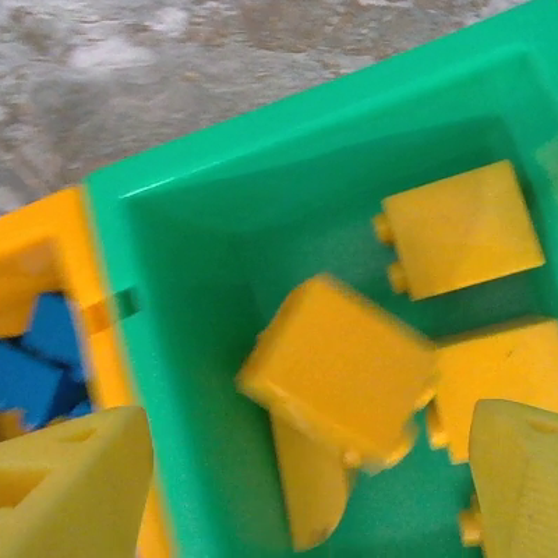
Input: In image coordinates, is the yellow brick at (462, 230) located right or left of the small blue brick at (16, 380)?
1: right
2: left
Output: 1: right
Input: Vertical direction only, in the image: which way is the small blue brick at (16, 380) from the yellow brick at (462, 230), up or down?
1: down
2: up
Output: 1: down
